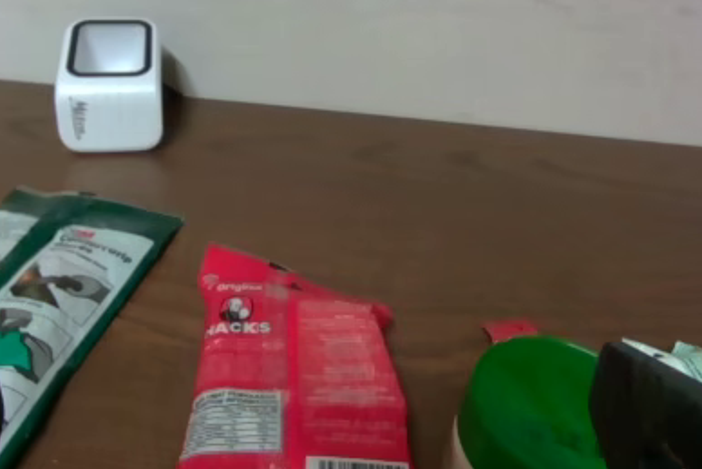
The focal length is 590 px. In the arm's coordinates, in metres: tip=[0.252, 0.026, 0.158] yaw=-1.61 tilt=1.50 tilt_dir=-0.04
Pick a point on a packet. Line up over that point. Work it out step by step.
Packet: pixel (297, 426)
Where the gripper would land: below the picture
Gap right in the picture ≈ 0.008 m
Gap up in the picture ≈ 0.100 m
Picture right, in the arm's axes = (cos(yaw), sin(yaw)) = (cos(-1.61), sin(-1.61)) = (-0.039, -0.999)
Picture up, in the arm's axes = (-sin(yaw), cos(yaw)) = (0.999, -0.039)
Move = gap right × picture right + gap up × picture up = 0.008 × (-0.039, -0.999) + 0.100 × (0.999, -0.039) = (0.100, -0.012) m
Goal = tip + move = (0.252, 0.026) + (0.100, -0.012) = (0.352, 0.014) m
Distance to move = √(0.100² + (-0.012)²) = 0.101 m
Lined up before moving (within 0.02 m)? 0.101 ≥ 0.02, so no
